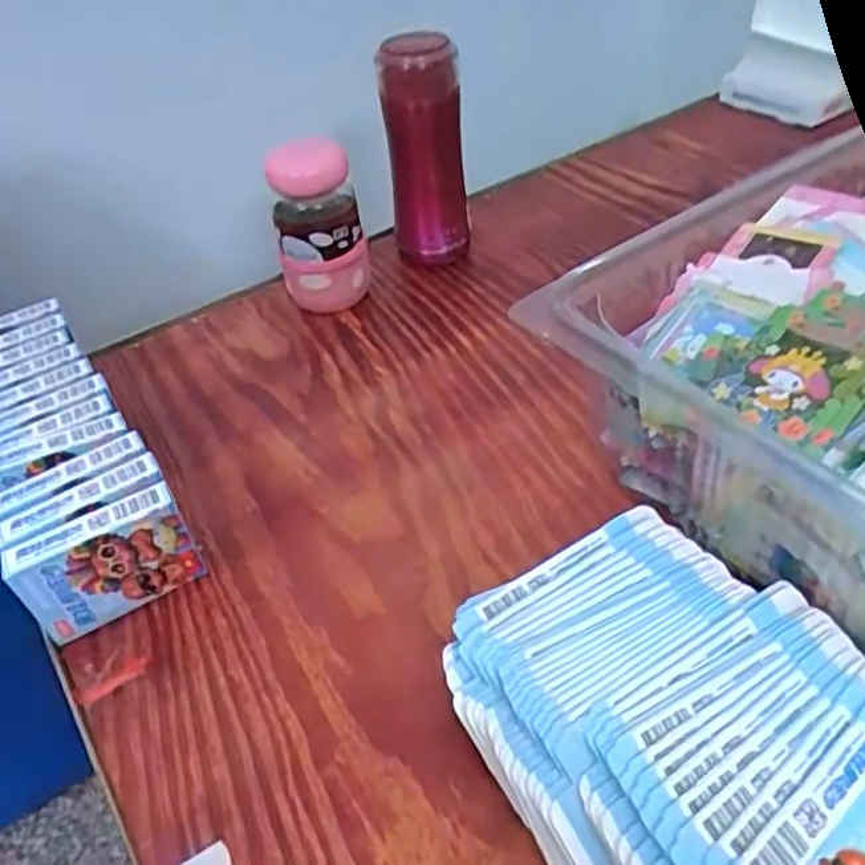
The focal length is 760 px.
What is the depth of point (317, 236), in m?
0.598
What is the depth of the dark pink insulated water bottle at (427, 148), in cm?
63.6
